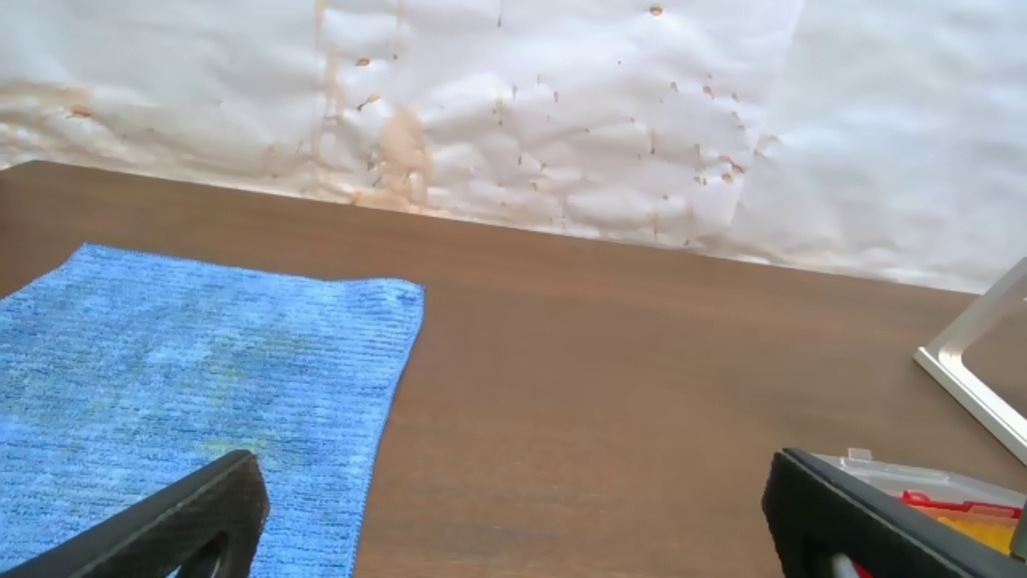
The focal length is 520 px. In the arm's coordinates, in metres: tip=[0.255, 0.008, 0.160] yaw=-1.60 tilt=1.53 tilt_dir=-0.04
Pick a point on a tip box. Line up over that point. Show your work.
Tip box: at (931, 488)
Spot straight below the gripper: below the picture
Offset right in the picture ≈ 0.295 m
Offset up in the picture ≈ 0.182 m
Picture right, in the arm's axes = (cos(yaw), sin(yaw)) = (cos(-1.60), sin(-1.60)) = (-0.029, -1.000)
Picture up, in the arm's axes = (-sin(yaw), cos(yaw)) = (1.000, -0.029)
Move = offset right · picture right + offset up · picture up = 0.295 · (-0.029, -1.000) + 0.182 · (1.000, -0.029) = (0.173, -0.300) m
Target = tip + move = (0.255, 0.008) + (0.173, -0.300) = (0.428, -0.292) m
Length of the move = √(0.173² + (-0.300)²) = 0.346 m
Lined up before the move (within 0.02 m)? 0.346 ≥ 0.02, so no
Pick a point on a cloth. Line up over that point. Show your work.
Cloth: at (178, 408)
Spot straight below the gripper: below the picture
Offset right in the picture ≈ -0.183 m
Offset up in the picture ≈ 0.157 m
Picture right, in the arm's axes = (cos(yaw), sin(yaw)) = (cos(-1.60), sin(-1.60)) = (-0.029, -1.000)
Picture up, in the arm's axes = (-sin(yaw), cos(yaw)) = (1.000, -0.029)
Move = offset right · picture right + offset up · picture up = -0.183 · (-0.029, -1.000) + 0.157 · (1.000, -0.029) = (0.162, 0.178) m
Target = tip + move = (0.255, 0.008) + (0.162, 0.178) = (0.417, 0.186) m
Length of the move = √(0.162² + 0.178²) = 0.241 m
Lined up before the move (within 0.02 m)? 0.241 ≥ 0.02, so no
